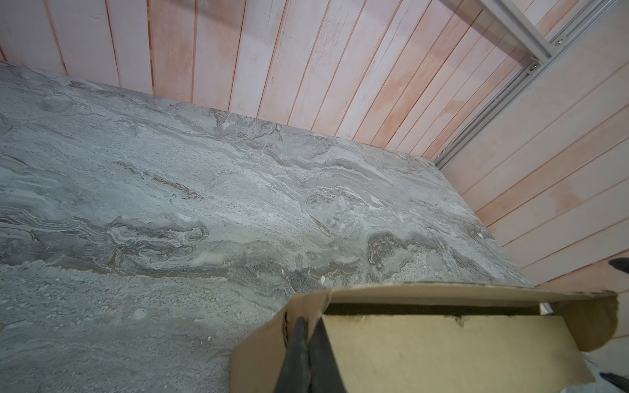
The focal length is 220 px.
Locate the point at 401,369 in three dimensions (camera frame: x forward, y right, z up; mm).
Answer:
(114, 49, -81)

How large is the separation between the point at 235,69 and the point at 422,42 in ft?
1.416

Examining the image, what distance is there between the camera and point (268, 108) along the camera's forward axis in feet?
1.688

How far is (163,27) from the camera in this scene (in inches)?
14.33

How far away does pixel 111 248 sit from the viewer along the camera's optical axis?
0.792ft

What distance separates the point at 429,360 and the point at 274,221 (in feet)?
0.871

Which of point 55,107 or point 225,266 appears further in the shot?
point 55,107

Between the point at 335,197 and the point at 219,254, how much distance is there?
0.251 meters

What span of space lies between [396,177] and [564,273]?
48.5 cm

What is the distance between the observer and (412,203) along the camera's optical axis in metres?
0.573

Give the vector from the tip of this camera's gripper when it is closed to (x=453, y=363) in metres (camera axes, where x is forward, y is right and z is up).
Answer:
(0.034, 0.086, -0.037)

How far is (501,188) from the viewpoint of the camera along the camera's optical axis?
694 millimetres

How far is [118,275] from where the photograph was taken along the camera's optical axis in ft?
0.754

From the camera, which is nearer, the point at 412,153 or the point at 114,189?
the point at 114,189

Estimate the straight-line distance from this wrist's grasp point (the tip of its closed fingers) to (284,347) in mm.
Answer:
12

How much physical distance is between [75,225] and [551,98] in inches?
40.87

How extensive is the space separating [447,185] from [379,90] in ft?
1.287

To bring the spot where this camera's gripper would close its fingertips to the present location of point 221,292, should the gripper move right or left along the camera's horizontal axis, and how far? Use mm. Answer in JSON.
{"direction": "left", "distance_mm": 101}

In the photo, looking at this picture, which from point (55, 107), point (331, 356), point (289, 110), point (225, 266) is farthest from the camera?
point (289, 110)

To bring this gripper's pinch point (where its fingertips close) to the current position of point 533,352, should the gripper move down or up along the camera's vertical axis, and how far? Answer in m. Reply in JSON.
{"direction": "down", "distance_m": 0.051}

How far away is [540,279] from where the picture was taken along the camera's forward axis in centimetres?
61.1

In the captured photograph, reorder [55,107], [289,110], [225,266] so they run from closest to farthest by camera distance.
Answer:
[225,266] → [55,107] → [289,110]

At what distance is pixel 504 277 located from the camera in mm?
537

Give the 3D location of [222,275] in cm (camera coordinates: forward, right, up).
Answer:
(27.2, -10.5, -8.4)

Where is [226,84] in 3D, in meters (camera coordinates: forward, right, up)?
(0.452, -0.167, 0.226)

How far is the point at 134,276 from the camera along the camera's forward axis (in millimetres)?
235

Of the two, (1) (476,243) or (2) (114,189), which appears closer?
(2) (114,189)
